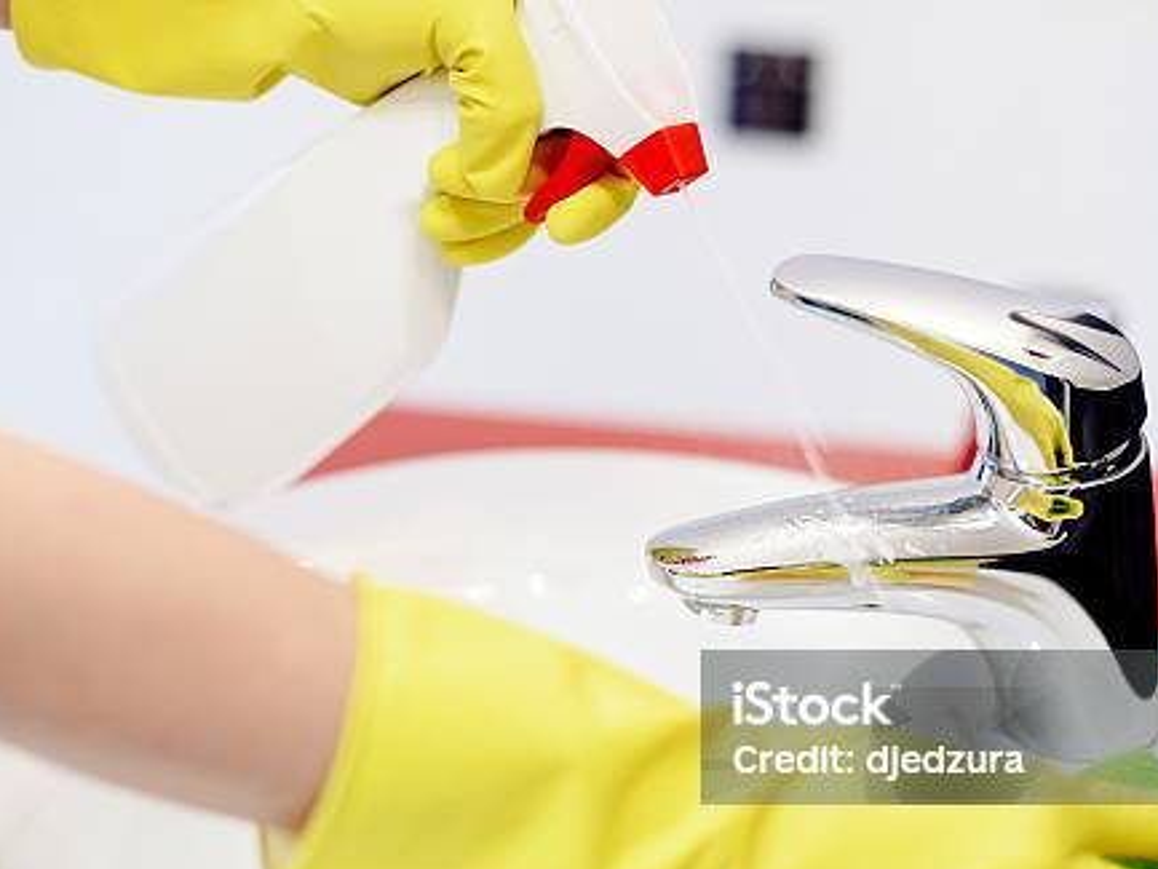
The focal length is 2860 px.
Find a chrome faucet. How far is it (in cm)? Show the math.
Location: (982, 520)
Edge pixels: (651, 541), (1148, 487)
Size in pixels = sqrt((1148 - 651)^2 + (541 - 487)^2) = 500 px
Real size ≈ 14.8 cm
Depth = focal length * real size / size in pixels = 2860 * 14.8 / 500 = 84.7 cm
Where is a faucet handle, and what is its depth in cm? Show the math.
Location: (996, 356)
Edge pixels: (795, 258), (1140, 431)
Size in pixels = sqrt((1140 - 795)^2 + (431 - 258)^2) = 386 px
Real size ≈ 11.0 cm
Depth = focal length * real size / size in pixels = 2860 * 11.0 / 386 = 81.5 cm
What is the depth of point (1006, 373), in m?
0.810
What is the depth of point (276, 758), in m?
0.720
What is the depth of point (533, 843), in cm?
74.8
